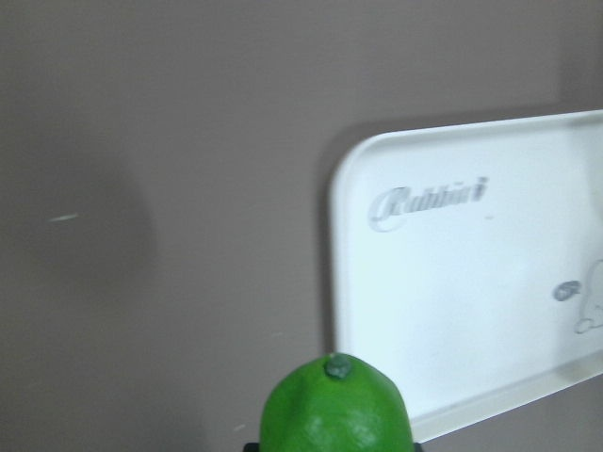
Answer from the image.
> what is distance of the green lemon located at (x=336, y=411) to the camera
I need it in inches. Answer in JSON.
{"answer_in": 4.7}
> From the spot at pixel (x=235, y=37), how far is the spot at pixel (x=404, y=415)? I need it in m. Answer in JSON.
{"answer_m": 0.193}
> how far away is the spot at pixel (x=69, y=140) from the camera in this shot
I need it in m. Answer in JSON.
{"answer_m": 0.210}
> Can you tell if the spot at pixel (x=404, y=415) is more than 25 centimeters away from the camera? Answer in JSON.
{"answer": false}
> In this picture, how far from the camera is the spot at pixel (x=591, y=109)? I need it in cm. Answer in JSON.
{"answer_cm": 32.0}
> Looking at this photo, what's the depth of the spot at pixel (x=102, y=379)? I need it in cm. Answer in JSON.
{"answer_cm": 24.0}
